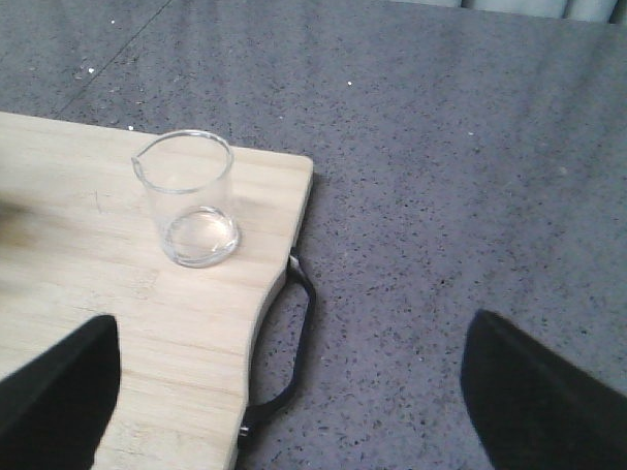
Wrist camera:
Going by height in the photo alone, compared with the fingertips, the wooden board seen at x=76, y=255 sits higher.
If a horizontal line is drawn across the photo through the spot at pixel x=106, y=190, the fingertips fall below it.
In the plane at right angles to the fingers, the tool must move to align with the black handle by 19 mm left and 92 mm down.
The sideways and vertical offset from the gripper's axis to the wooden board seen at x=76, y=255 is 122 mm left and 51 mm down.
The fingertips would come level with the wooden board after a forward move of 158 mm.
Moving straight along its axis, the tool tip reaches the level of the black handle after 81 mm.
